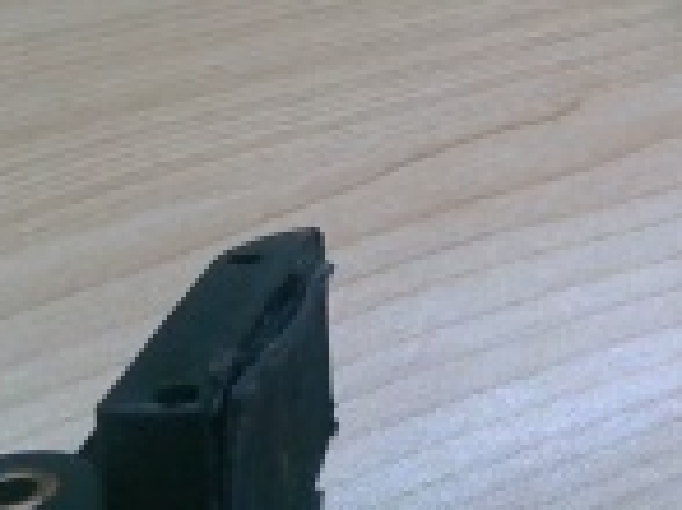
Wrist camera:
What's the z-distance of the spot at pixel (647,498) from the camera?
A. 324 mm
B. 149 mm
B
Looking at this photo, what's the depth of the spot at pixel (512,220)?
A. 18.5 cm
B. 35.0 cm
A
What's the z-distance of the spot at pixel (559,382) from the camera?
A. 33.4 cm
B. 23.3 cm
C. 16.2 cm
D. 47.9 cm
C
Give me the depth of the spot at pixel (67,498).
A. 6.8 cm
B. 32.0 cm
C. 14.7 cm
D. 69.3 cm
A
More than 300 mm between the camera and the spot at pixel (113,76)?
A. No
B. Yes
A
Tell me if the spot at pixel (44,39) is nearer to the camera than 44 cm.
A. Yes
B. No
A
